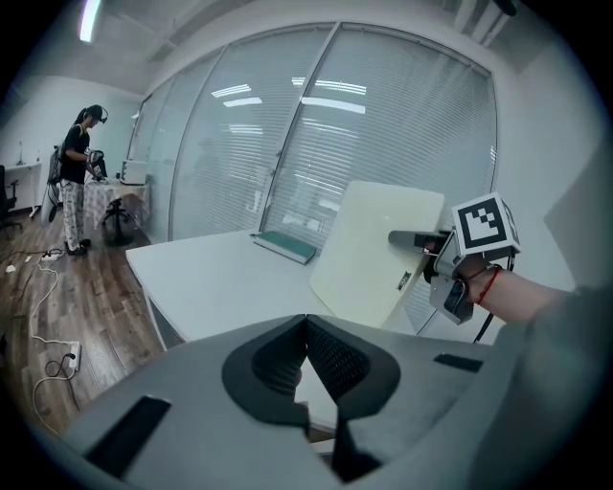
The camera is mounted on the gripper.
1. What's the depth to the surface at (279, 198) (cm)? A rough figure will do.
74 cm.
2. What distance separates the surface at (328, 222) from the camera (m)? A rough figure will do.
0.68 m.
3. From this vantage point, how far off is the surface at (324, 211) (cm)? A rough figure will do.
68 cm.
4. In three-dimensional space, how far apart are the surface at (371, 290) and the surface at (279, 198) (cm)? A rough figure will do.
64 cm.
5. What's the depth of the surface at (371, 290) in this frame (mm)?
266 mm.
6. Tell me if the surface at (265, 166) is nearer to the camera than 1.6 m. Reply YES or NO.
YES.
